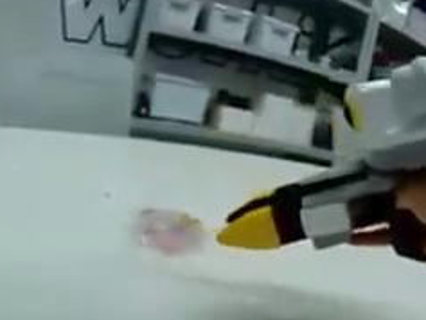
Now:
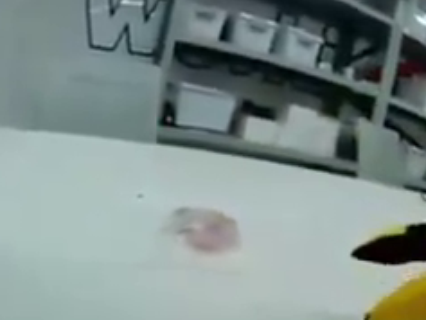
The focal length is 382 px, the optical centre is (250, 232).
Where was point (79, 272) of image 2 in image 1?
[43, 279]
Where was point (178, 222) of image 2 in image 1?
[143, 223]
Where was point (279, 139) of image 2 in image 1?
[255, 129]
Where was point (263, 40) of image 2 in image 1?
[238, 30]
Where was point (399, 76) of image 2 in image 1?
[375, 65]
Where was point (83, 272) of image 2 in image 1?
[46, 279]
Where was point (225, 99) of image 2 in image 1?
[200, 90]
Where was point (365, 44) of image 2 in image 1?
[342, 32]
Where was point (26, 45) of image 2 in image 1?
[0, 40]
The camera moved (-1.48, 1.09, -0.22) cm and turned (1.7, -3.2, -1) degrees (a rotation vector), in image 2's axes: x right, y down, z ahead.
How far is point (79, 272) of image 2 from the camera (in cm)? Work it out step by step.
In image 1: (43, 279)
Lens distortion: too large to triangulate
Depth by eye ~ 27.5 cm
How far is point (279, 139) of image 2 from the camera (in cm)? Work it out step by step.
In image 1: (255, 129)
Lens distortion: small
Corrected for the turn = (255, 129) rotated by (-1.7, 3.2, 1) degrees = (278, 141)
Disparity in y = 141 - 139 = 2 px, too small to triangulate
Depth by eye ~ 257.2 cm
